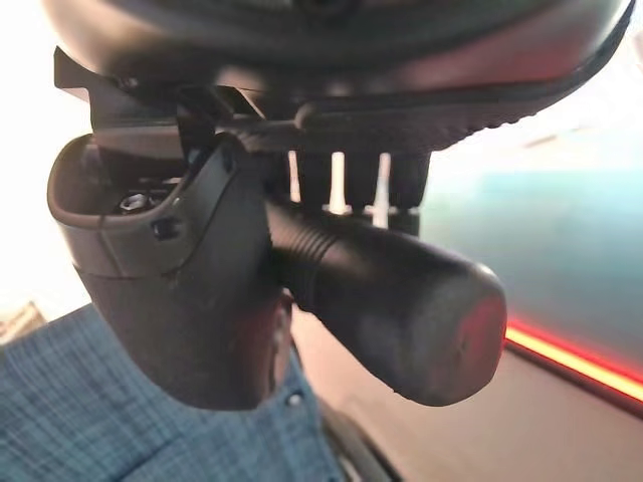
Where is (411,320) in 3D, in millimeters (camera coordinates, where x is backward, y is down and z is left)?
(-60, 14, -18)

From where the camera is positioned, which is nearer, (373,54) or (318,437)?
(373,54)

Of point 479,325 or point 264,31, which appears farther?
point 479,325

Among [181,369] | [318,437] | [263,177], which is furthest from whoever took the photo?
[318,437]

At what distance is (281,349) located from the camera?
8.6 cm

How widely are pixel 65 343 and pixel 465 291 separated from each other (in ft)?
0.504

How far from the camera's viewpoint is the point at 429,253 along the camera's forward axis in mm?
68

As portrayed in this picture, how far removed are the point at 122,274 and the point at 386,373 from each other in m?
0.058

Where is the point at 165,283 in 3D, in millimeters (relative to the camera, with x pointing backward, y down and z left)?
(-57, 6, 29)

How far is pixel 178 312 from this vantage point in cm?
6.0

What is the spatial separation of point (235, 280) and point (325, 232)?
2.8cm

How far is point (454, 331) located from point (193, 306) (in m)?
0.054

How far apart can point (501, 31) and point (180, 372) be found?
0.086 meters

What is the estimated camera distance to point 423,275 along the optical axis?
0.063 metres

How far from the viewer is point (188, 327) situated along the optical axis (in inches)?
2.45

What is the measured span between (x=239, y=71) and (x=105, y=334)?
0.130m

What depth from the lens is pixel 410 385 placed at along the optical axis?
0.224 feet

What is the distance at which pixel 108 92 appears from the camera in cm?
5.6

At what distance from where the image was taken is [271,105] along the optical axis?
0.061m

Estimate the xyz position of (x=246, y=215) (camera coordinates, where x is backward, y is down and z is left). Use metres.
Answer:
(-0.068, -0.008, 0.016)

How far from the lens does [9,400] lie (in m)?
0.118

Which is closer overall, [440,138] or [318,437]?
[440,138]

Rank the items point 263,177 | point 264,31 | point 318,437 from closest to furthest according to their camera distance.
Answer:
point 264,31 → point 263,177 → point 318,437
